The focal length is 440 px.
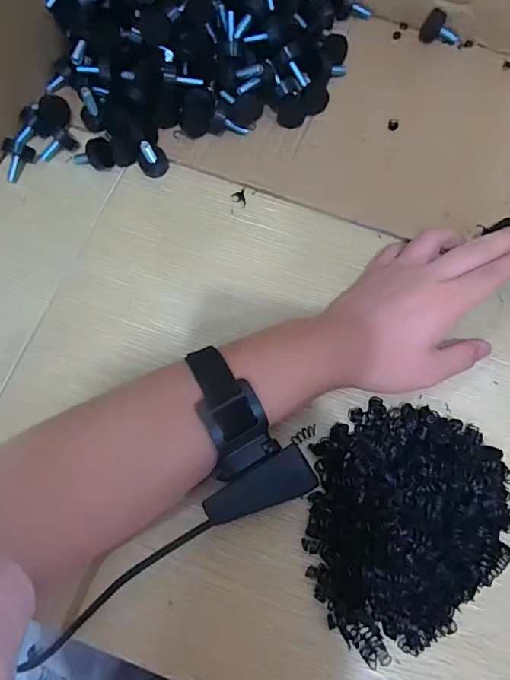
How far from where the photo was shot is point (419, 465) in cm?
28.3

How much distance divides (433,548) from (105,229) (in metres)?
0.334

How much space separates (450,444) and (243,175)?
0.904 feet

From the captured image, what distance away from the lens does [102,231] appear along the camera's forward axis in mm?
364

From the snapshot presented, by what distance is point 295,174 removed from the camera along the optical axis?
385mm

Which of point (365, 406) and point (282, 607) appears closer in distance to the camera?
point (282, 607)

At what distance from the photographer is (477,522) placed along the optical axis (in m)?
0.275

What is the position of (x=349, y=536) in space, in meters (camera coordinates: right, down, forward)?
(0.060, 0.125, 0.278)

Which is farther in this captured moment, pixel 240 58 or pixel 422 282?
pixel 240 58

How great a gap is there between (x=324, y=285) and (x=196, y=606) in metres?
0.246

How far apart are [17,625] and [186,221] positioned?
0.291 m

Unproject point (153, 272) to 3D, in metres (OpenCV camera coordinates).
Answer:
(-0.082, -0.054, 0.353)

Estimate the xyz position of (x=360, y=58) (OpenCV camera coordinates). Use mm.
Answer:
(100, -266, 413)

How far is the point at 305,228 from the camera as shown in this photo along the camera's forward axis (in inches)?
14.64

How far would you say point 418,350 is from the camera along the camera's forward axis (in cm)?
28.0

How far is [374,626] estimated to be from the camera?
279 millimetres

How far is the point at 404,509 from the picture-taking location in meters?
0.272

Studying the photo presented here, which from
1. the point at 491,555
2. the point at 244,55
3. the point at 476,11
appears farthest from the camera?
the point at 476,11

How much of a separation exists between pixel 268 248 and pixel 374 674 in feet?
1.002

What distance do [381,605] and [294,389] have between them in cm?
14.9

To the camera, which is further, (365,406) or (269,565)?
(365,406)

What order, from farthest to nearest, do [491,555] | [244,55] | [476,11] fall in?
[476,11], [244,55], [491,555]

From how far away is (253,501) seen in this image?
28.1 cm
